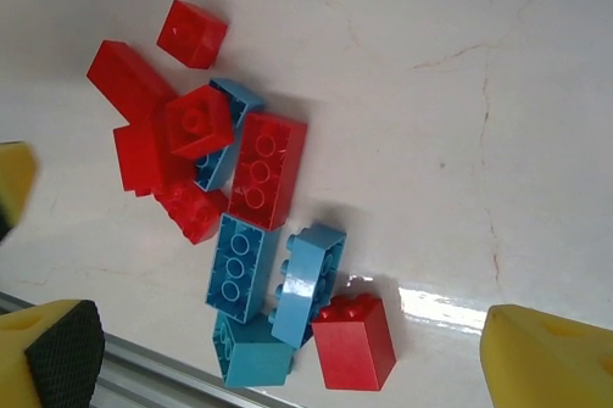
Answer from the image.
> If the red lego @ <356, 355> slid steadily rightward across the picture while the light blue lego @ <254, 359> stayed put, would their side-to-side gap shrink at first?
No.
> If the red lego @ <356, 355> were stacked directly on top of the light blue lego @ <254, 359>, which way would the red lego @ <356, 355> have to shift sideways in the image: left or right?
Left.
